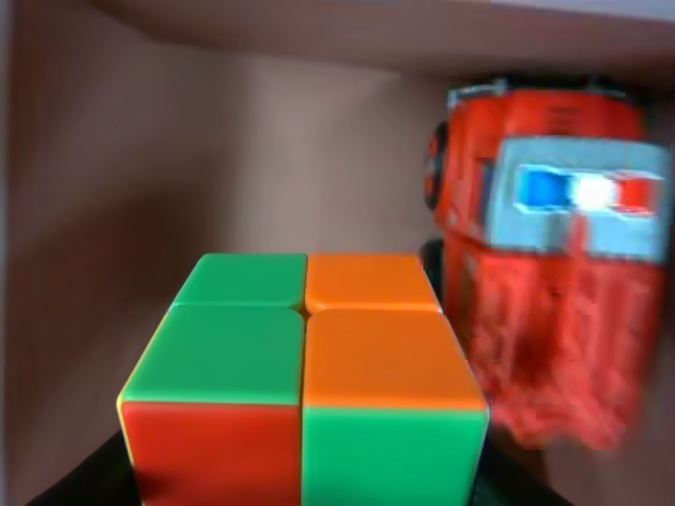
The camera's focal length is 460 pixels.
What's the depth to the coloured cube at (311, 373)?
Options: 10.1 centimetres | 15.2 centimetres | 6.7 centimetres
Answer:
6.7 centimetres
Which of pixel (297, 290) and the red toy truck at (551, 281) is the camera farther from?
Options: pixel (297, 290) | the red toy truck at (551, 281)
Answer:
the red toy truck at (551, 281)
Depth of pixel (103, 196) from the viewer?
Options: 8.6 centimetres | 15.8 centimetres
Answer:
15.8 centimetres
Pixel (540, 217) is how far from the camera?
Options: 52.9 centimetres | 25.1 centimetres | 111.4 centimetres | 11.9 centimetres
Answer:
11.9 centimetres
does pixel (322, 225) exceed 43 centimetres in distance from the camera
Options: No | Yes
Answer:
No
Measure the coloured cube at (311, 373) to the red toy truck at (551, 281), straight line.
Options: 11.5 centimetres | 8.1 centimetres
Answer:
8.1 centimetres
